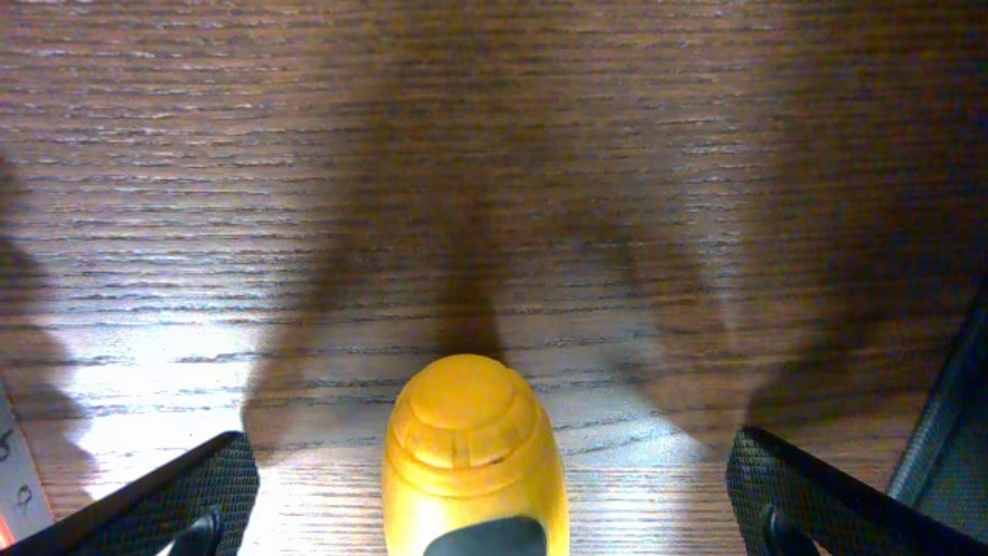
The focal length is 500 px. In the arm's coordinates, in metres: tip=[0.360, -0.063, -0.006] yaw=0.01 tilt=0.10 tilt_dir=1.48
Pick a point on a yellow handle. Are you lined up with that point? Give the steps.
Yellow handle: at (468, 440)
Spot straight below the gripper: (491, 439)
Gap right in the picture ≈ -0.003 m
Gap up in the picture ≈ 0.021 m
Picture right, in the arm's axes = (cos(yaw), sin(yaw)) = (cos(0.01), sin(0.01)) = (1.000, 0.010)
Picture up, in the arm's axes = (-sin(yaw), cos(yaw)) = (-0.010, 1.000)
Move = gap right × picture right + gap up × picture up = -0.003 × (1.000, 0.010) + 0.021 × (-0.010, 1.000) = (-0.003, 0.021) m
New position = tip + move = (0.360, -0.063) + (-0.003, 0.021) = (0.357, -0.042) m
Distance to move = √((-0.003)² + 0.021²) = 0.021 m
Lined up (within 0.02 m)? 0.021 ≥ 0.02, so no
